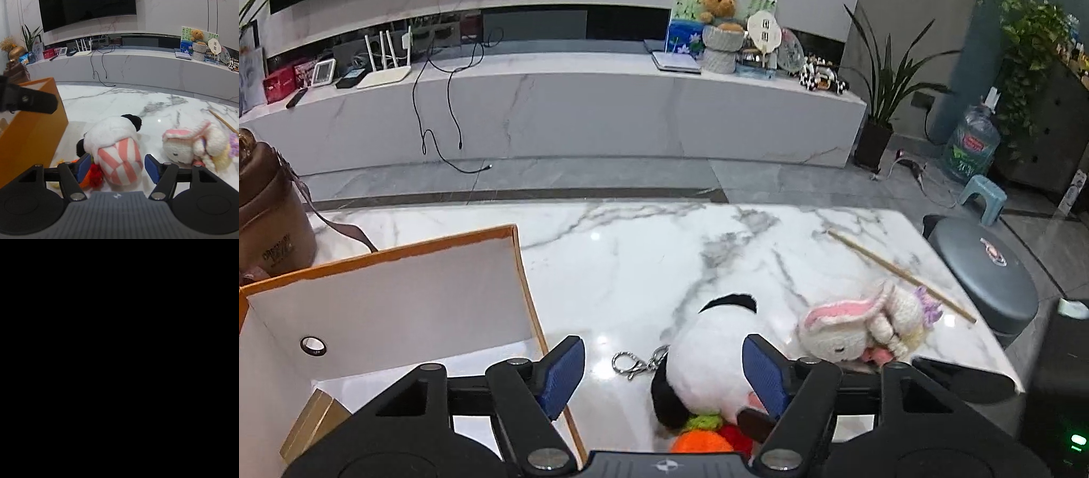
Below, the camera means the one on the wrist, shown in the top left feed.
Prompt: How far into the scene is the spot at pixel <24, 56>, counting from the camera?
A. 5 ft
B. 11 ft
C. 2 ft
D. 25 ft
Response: A. 5 ft

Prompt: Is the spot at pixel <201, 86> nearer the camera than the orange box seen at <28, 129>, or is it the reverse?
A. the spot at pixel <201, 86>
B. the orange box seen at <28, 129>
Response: B. the orange box seen at <28, 129>

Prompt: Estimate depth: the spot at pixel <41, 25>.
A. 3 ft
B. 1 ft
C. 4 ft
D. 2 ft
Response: C. 4 ft

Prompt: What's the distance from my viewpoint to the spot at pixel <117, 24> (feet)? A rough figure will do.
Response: 4 ft

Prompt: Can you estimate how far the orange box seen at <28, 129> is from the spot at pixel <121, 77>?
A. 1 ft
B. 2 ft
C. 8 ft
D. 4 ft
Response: D. 4 ft

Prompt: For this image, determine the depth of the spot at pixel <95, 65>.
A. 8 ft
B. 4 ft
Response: B. 4 ft

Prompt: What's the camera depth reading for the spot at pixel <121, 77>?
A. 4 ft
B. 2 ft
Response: A. 4 ft

